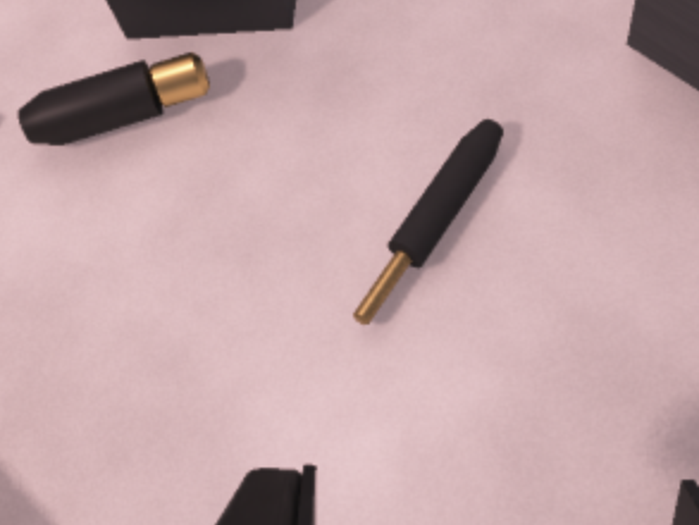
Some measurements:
the plug seen at (435, 211)–pixel (208, 430) distance: 66 mm.
the plug seen at (435, 211) depth: 178 mm.
pixel (688, 254) distance from pixel (390, 149): 70 mm.
pixel (557, 461) depth value: 158 mm.
